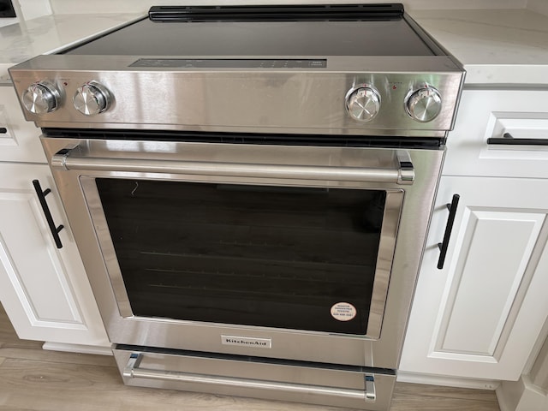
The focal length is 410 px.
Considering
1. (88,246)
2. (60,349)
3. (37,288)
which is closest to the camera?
(88,246)

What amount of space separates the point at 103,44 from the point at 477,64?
77 cm

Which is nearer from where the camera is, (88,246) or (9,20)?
(88,246)

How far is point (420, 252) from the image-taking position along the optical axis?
85 cm

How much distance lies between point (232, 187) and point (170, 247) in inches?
9.4

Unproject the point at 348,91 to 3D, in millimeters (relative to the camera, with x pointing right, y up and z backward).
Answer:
(125, 191, -686)

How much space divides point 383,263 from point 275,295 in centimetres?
27

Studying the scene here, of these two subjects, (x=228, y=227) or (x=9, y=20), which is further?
(x=9, y=20)

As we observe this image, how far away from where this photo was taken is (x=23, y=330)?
4.08ft

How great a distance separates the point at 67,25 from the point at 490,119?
43.8 inches

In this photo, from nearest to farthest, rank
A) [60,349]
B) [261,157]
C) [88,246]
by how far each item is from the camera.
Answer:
[261,157]
[88,246]
[60,349]

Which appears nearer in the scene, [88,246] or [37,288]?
[88,246]

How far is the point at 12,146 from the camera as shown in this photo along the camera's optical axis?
901 millimetres

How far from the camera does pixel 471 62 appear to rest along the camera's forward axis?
0.72 metres

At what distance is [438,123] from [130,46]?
0.66 m

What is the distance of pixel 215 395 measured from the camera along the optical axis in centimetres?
123

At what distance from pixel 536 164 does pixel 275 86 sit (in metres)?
0.53

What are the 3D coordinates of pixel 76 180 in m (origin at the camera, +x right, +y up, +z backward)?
(-0.41, 0.05, -0.85)

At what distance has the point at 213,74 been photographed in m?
0.70

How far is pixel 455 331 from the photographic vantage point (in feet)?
3.39

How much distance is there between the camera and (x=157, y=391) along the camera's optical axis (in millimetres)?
1251

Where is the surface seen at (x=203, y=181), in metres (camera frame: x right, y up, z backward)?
(-0.14, 0.05, -0.81)

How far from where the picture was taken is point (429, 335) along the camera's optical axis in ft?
3.44
